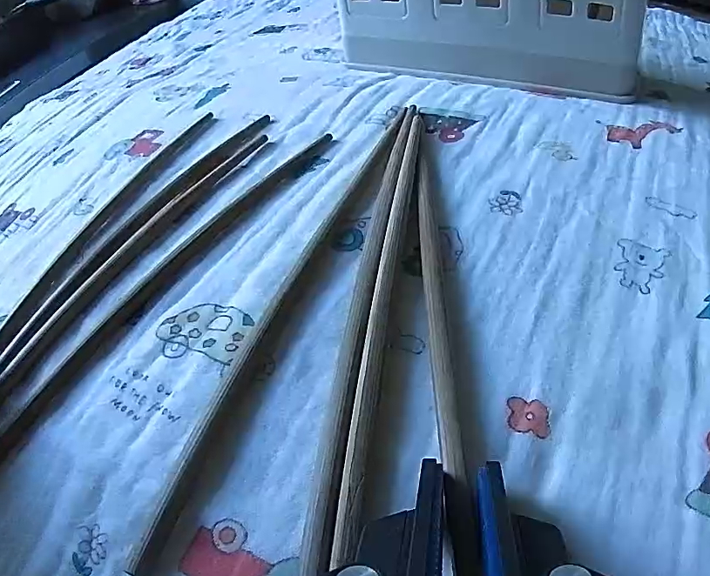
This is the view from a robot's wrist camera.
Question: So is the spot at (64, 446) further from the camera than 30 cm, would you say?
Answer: no

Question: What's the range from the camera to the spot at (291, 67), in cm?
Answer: about 36 cm

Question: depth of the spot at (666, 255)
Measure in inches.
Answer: about 7 in

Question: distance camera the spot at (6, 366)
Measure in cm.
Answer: about 19 cm

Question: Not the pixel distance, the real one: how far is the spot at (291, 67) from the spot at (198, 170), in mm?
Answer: about 139 mm

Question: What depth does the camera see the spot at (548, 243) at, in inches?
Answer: about 7 in

